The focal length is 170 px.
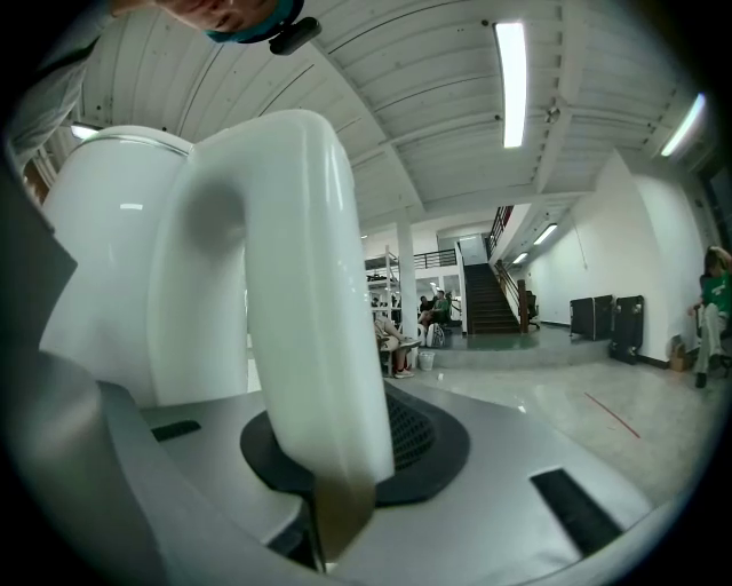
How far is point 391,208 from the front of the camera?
9.215ft

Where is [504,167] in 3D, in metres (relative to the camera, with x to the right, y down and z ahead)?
(1.823, -1.681, 1.574)

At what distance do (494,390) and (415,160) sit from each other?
2.825 m

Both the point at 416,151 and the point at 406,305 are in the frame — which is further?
the point at 406,305

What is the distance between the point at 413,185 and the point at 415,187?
26.2cm

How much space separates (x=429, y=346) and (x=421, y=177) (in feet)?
8.309

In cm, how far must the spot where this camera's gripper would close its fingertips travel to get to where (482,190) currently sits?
316.3

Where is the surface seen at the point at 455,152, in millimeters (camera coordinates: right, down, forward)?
(1052, -1673, 1535)

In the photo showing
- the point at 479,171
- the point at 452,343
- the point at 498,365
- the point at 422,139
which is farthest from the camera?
the point at 452,343

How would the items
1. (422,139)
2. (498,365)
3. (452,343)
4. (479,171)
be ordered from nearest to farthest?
(422,139) → (479,171) → (498,365) → (452,343)

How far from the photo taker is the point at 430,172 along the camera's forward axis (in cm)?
191.5

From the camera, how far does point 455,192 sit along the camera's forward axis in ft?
7.402

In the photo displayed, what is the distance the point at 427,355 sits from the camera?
7.863 feet

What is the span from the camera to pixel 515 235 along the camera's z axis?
295.3cm

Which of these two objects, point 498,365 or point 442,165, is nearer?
point 442,165

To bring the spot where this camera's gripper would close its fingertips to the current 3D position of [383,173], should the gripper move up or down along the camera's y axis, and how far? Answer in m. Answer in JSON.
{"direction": "up", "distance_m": 1.672}

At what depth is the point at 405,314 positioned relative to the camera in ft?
8.839

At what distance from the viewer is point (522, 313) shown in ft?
9.985

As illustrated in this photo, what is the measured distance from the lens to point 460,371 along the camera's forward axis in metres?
2.206

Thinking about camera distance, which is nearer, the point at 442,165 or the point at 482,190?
the point at 442,165

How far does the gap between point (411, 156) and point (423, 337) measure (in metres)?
2.626

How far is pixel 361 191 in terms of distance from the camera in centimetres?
237.3

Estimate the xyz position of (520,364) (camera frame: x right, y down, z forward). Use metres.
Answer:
(2.228, 0.986, 1.880)

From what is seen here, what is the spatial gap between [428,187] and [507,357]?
2.739 m

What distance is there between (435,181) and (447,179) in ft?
0.588

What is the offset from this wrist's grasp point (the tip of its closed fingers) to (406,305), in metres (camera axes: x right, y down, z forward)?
(0.659, 0.094, 2.597)
